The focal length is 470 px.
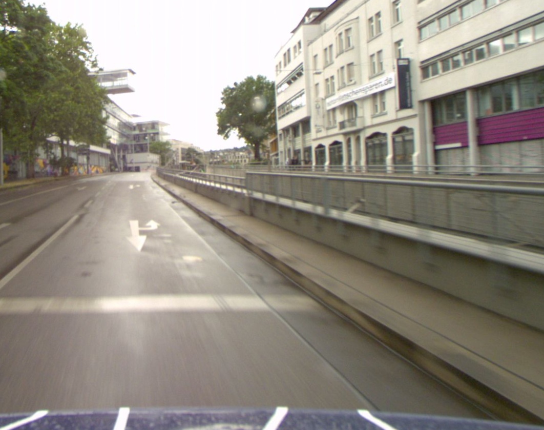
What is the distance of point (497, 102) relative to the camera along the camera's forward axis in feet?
137

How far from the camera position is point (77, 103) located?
1454 inches

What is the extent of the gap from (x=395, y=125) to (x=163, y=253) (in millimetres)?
37951

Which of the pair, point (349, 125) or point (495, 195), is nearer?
point (495, 195)

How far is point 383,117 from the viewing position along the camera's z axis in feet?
150

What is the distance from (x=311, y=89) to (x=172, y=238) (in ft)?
170

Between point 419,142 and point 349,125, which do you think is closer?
point 419,142

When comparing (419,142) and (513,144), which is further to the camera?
(419,142)

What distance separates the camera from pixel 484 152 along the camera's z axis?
36590 millimetres

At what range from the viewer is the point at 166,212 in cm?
1597

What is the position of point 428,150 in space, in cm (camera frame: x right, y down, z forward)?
(1093, -507, 4094)

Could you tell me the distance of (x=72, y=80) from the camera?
32.8 meters

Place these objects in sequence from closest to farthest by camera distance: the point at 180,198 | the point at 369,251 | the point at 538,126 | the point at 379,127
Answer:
1. the point at 369,251
2. the point at 180,198
3. the point at 538,126
4. the point at 379,127

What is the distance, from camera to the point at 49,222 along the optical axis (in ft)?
43.4

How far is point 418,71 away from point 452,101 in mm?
3341

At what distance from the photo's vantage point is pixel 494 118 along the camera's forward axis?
116ft

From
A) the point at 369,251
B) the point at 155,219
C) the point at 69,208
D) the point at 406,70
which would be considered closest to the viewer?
the point at 369,251

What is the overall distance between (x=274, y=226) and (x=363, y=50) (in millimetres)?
40710

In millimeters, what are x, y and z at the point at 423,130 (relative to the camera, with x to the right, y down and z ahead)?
(10646, -6625, 40769)

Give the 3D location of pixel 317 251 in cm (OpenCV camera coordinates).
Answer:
(61, 60, 856)

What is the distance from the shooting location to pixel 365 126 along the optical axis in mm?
48276

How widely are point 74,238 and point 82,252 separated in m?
1.85

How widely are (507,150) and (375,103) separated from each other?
14.4 meters
